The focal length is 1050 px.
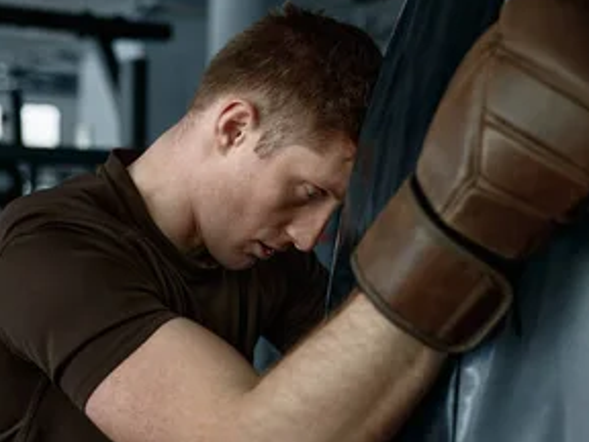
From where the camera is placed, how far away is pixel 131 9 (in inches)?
280

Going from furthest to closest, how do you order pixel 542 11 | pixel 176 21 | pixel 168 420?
pixel 176 21 > pixel 168 420 > pixel 542 11

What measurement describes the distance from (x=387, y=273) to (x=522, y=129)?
0.12m

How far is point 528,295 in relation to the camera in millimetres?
639

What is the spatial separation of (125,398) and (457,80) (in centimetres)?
32

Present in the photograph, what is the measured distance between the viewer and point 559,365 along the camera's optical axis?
62 cm

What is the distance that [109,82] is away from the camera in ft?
10.3

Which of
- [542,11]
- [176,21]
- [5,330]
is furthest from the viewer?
[176,21]

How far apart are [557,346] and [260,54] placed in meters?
0.43

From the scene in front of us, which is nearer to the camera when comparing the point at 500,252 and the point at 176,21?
the point at 500,252

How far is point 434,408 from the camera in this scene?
0.66 m

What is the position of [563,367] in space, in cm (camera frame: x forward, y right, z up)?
(62, 16, -9)

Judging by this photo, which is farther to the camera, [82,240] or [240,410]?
[82,240]

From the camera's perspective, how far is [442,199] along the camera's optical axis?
61 centimetres

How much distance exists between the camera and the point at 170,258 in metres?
1.03

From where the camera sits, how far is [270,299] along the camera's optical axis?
1169mm

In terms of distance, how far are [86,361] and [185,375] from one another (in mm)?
83

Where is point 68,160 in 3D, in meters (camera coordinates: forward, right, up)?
(2.78, -0.58, 0.15)

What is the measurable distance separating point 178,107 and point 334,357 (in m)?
7.13

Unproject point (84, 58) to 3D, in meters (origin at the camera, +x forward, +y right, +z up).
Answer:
(8.41, -1.61, 1.25)

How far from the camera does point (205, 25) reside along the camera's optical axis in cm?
775

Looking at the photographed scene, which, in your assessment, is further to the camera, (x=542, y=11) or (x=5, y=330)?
(x=5, y=330)

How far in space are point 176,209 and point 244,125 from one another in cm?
13
